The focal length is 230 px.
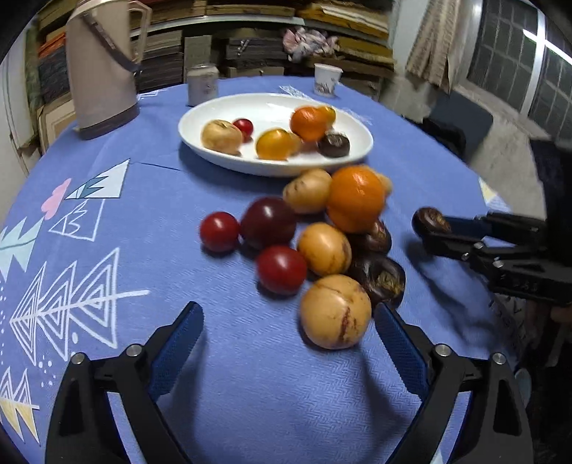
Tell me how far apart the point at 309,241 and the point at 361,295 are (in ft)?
0.162

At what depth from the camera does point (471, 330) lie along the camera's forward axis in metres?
0.132

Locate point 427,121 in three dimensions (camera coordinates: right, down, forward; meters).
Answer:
(0.756, -0.602, 0.940)

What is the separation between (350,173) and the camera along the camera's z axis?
0.485 feet

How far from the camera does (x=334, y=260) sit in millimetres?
142

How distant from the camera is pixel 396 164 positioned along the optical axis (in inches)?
11.79

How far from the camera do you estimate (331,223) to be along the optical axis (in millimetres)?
199

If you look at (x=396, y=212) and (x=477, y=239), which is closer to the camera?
(x=477, y=239)

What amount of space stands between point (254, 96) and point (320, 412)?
1.414ft

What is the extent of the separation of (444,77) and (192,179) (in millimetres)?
1547

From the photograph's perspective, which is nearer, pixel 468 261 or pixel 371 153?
pixel 468 261

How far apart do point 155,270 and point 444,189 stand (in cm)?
36.8

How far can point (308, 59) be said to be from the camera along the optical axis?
110.7cm

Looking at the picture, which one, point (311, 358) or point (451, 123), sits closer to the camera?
point (311, 358)

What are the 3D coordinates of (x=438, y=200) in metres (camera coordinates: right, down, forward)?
(0.204, -0.044, 0.252)

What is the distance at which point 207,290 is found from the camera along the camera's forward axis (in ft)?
0.478

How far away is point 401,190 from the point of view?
0.831ft

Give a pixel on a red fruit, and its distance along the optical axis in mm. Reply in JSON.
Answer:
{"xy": [281, 270], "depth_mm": 135}

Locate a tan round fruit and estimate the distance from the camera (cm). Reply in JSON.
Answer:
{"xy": [336, 316], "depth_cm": 11.1}
